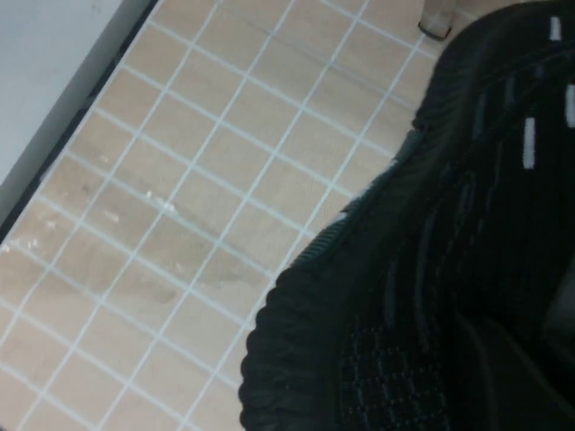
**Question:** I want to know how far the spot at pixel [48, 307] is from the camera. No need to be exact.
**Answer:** 15 in

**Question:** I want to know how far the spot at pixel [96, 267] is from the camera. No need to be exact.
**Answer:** 15 in

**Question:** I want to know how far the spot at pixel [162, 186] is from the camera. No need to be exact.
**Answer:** 16 in

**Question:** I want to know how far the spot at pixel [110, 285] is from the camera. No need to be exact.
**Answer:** 15 in

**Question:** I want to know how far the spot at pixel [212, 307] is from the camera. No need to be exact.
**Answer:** 15 in

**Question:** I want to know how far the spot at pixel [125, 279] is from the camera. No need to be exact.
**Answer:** 15 in

